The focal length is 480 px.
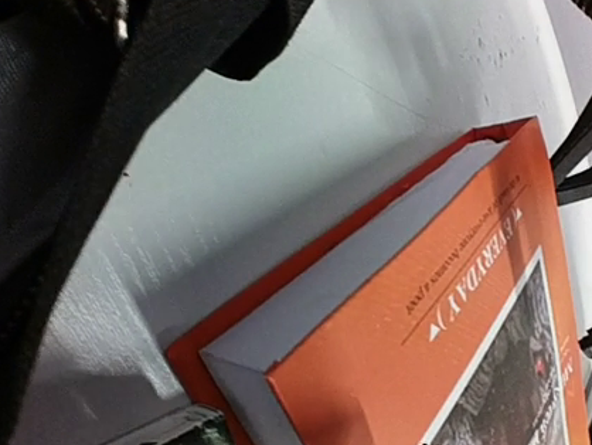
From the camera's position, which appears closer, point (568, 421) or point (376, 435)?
point (376, 435)

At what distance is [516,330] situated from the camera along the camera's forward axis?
0.17 metres

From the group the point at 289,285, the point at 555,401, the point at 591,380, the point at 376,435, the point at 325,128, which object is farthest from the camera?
the point at 591,380

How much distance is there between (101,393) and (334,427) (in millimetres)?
54

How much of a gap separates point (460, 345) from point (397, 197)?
0.06 m

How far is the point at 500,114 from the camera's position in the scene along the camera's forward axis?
0.798 ft

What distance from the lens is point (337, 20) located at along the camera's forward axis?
16.2 centimetres

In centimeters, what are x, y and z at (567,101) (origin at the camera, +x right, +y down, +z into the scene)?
(21.4, -9.7, 33.3)

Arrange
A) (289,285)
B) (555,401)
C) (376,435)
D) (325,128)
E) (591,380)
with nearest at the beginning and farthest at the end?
(376,435)
(289,285)
(325,128)
(555,401)
(591,380)

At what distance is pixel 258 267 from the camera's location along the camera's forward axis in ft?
0.44

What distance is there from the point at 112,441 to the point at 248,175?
7.8 cm

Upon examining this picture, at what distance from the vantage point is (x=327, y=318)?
98 mm

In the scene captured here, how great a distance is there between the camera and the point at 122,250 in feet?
0.36

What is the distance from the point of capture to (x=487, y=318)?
0.15 m

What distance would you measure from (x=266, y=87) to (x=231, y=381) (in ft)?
0.28

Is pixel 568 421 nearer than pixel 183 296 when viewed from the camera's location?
No

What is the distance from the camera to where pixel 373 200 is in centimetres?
16.7

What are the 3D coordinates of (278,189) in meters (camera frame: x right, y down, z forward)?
(-0.005, -0.010, 0.140)

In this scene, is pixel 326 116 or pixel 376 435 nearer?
pixel 376 435

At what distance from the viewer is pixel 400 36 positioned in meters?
0.19

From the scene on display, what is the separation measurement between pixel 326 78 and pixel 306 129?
0.070 feet

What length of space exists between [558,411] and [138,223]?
0.699 feet

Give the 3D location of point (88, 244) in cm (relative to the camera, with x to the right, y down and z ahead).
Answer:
(-4.7, 0.5, 10.3)
